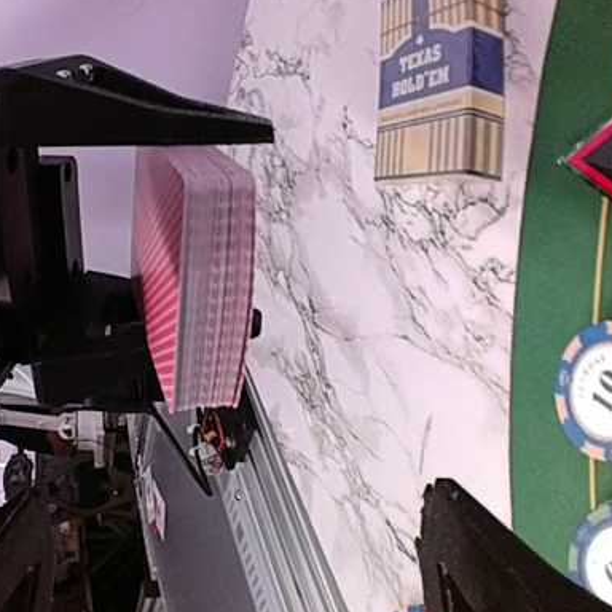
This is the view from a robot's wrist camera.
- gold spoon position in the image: no gold spoon visible
